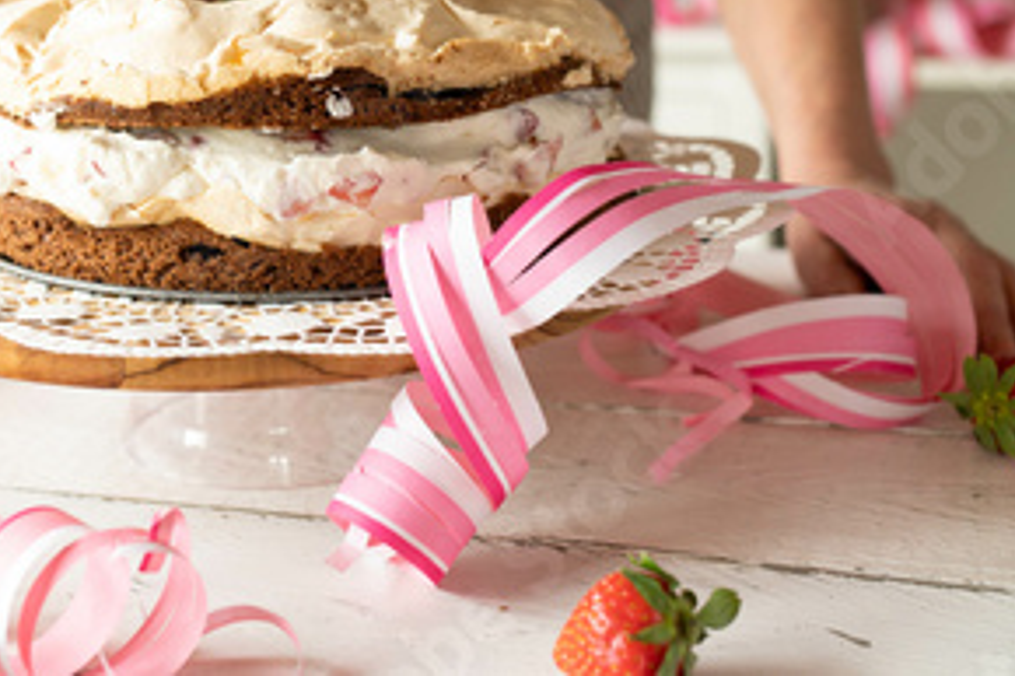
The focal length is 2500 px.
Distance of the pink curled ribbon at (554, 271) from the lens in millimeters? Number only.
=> 806
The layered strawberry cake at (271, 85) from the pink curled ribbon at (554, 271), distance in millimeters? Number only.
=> 122
